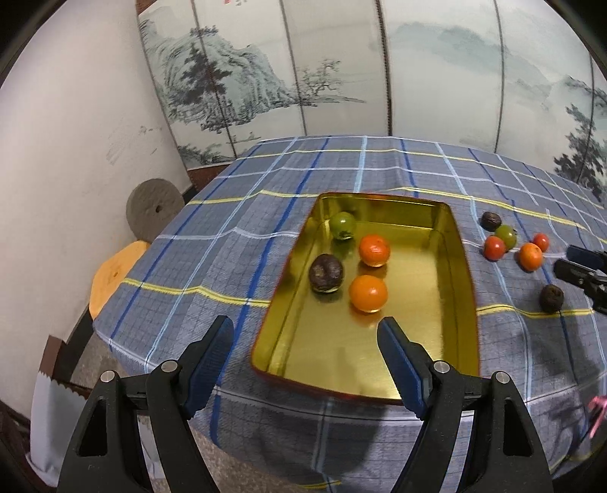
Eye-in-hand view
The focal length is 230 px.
- Quick one: depth of the point at (139, 116) (millimetres)? No need to be exact. Just the number.
= 1079
- How far back from the lens is the shallow gold metal tray at (461, 266) (millimetres)? No need to be exact. Just the number.
= 202
- the point at (112, 331) further than 190 mm from cam
(Y/N)
= Y
- Depth to the point at (467, 249), please. Use millimetres. No need to be exact. Just the number.
= 256
- how far the point at (112, 331) from the shallow gold metal tray at (461, 266)
Use millimetres. No need to be exact. Just the number.
= 464
- Depth comparison between the point at (275, 144) and the point at (414, 237): which is farther?
= point at (275, 144)
- Which one is more in the foreground, the point at (297, 335) or the point at (146, 314)?
= point at (297, 335)
